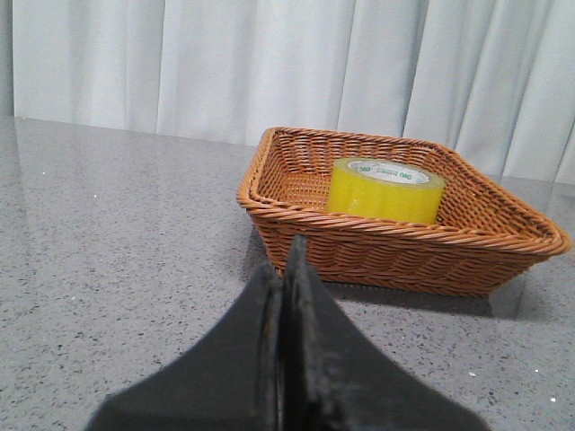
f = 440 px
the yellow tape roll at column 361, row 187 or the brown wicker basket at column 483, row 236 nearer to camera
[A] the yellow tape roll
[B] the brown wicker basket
[B]

